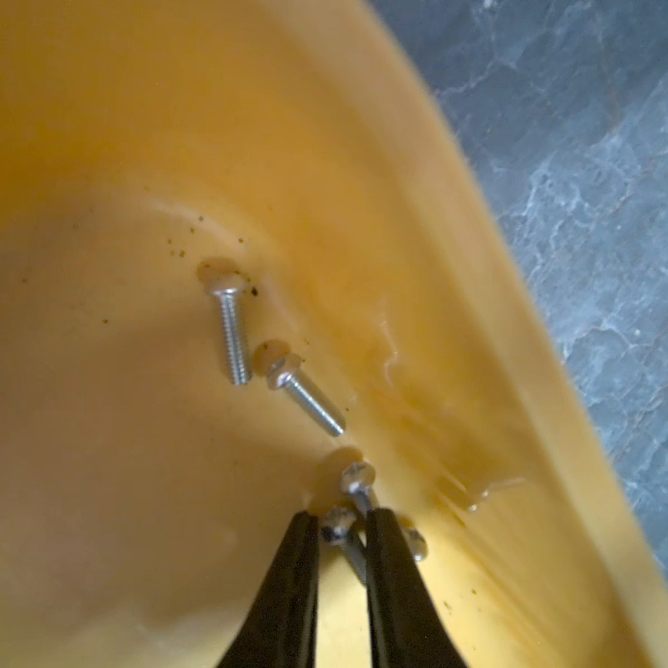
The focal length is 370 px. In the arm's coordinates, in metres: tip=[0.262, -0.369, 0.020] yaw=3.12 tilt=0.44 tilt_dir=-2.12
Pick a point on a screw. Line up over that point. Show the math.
Screw: pixel (337, 524)
Going straight down, the gripper lands at: (332, 537)
Gap right in the picture ~ 0.002 m
Gap up in the picture ~ 0.003 m
Picture right, in the arm's axes = (cos(yaw), sin(yaw)) = (cos(3.12), sin(3.12)) = (-1.000, 0.022)
Picture up, in the arm's axes = (-sin(yaw), cos(yaw)) = (-0.022, -1.000)
Move = gap right * picture right + gap up * picture up = 0.002 * (-1.000, 0.022) + 0.003 * (-0.022, -1.000) = (-0.002, -0.003) m
New position = tip + move = (0.262, -0.369) + (-0.002, -0.003) = (0.260, -0.372) m
Distance to move = sqrt((-0.002)**2 + (-0.003)**2) = 0.004 m
Lined up before the move (within 0.02 m)? 0.004 < 0.02, so yes
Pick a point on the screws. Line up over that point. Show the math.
Screws: pixel (230, 335)
Going straight down, the gripper lands at: (332, 537)
Gap right in the picture ~ -0.023 m
Gap up in the picture ~ 0.049 m
Picture right, in the arm's axes = (cos(yaw), sin(yaw)) = (cos(3.12), sin(3.12)) = (-1.000, 0.022)
Picture up, in the arm's axes = (-sin(yaw), cos(yaw)) = (-0.022, -1.000)
Move = gap right * picture right + gap up * picture up = -0.023 * (-1.000, 0.022) + 0.049 * (-0.022, -1.000) = (0.022, -0.050) m
New position = tip + move = (0.262, -0.369) + (0.022, -0.050) = (0.284, -0.419) m
Distance to move = sqrt(0.022**2 + (-0.050)**2) = 0.055 m
Lined up before the move (within 0.02 m)? 0.055 >= 0.02, so no
